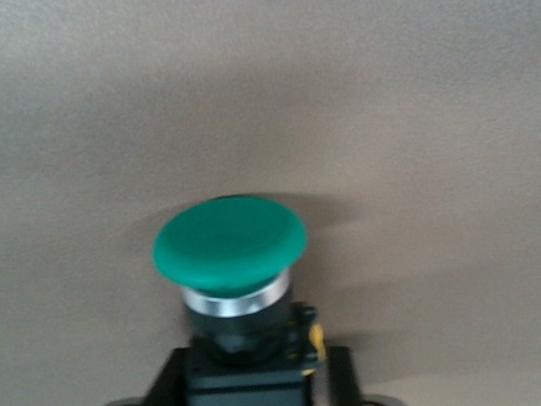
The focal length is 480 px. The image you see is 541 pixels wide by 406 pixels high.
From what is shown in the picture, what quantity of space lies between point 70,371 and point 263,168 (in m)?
0.097

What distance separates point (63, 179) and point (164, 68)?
4.3 centimetres

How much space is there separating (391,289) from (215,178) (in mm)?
64

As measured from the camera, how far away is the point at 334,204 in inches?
5.42

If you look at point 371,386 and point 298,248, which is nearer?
point 298,248

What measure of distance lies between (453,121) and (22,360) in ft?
0.507

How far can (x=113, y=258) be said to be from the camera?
0.481 feet

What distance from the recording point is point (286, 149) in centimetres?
13.2

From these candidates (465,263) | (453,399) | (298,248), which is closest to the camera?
(298,248)

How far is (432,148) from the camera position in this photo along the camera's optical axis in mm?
130

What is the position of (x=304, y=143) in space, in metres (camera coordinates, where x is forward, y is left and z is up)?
(0.131, -0.009, 0.016)

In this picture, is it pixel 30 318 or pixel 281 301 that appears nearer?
pixel 281 301

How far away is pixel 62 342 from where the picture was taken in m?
0.159

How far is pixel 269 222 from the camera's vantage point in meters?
0.123

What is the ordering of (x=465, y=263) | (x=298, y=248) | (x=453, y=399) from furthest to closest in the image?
(x=453, y=399), (x=465, y=263), (x=298, y=248)

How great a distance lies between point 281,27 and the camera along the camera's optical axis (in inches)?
4.71

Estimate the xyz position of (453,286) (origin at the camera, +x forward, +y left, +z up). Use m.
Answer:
(0.147, -0.057, -0.026)

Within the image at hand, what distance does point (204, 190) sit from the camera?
13.7 cm

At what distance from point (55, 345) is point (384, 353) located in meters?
0.107

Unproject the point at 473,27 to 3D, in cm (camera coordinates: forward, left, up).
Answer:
(11.8, -5.1, 4.4)

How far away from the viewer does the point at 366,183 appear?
0.135m

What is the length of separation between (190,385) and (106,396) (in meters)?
0.058

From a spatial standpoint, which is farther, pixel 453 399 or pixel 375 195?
pixel 453 399
